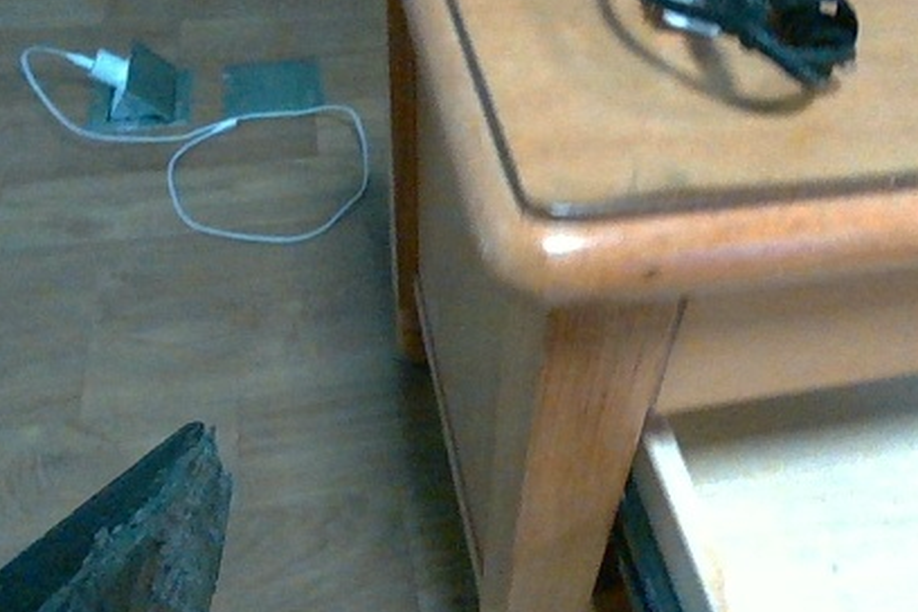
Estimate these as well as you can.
> gripper pushed 350 mm where it points... still short of the drawer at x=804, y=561?
no
> How much up or down, in tool terms, separates the jaws' aim from the drawer?
down: 209 mm
> How far left or right of the fingertips is the drawer?
right: 116 mm
